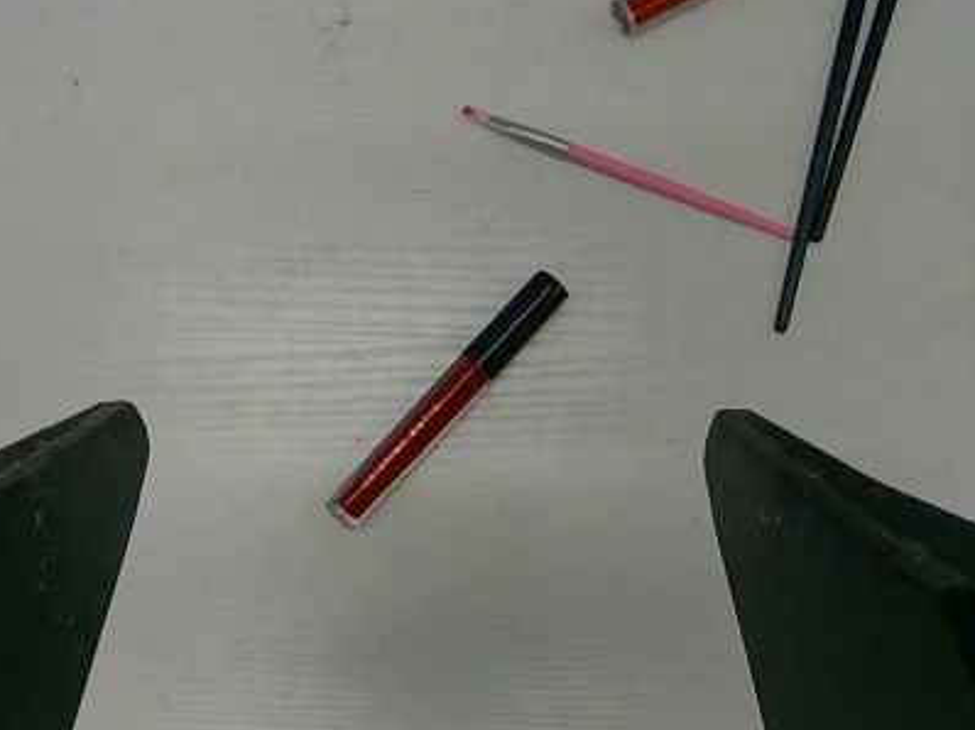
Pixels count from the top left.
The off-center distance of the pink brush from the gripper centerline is 1.1 inches right.
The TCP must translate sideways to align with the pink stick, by 1.8 inches right.
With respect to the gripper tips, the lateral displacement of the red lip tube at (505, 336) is 0.8 inches right.
